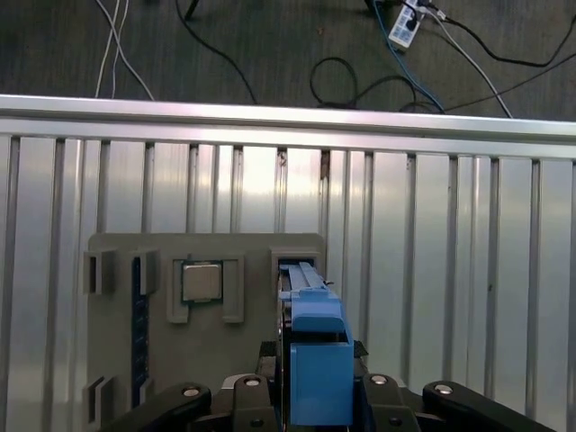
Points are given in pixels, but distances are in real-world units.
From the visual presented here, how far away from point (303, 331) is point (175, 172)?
9.49 inches

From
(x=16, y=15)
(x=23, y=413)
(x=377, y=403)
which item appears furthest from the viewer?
(x=16, y=15)

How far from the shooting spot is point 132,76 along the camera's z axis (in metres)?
1.162

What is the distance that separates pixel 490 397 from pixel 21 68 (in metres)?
1.493

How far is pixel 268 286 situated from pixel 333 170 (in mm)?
120

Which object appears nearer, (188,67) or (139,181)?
(139,181)

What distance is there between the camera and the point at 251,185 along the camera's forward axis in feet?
1.066

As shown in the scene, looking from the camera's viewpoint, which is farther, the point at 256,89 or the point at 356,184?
the point at 256,89

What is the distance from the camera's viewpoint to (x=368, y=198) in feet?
1.087

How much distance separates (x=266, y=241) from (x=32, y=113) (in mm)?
241

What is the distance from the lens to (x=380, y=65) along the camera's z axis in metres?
1.184

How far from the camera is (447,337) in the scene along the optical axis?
0.328m

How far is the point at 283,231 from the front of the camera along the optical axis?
0.326m

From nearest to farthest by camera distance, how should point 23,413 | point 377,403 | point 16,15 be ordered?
1. point 377,403
2. point 23,413
3. point 16,15

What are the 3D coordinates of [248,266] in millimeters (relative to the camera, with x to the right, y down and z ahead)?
(-32, 41, 311)

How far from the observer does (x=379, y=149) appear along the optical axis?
13.00 inches

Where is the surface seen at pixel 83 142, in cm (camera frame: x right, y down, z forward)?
(-18.3, -7.0, 32.1)

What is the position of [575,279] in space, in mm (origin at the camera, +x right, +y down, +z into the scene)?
(274, 56, 334)

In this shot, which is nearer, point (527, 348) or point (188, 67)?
point (527, 348)

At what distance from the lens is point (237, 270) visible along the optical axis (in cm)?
30.6

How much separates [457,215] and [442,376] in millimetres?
150

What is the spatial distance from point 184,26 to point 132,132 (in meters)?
1.030

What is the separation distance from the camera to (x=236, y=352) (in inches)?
12.19
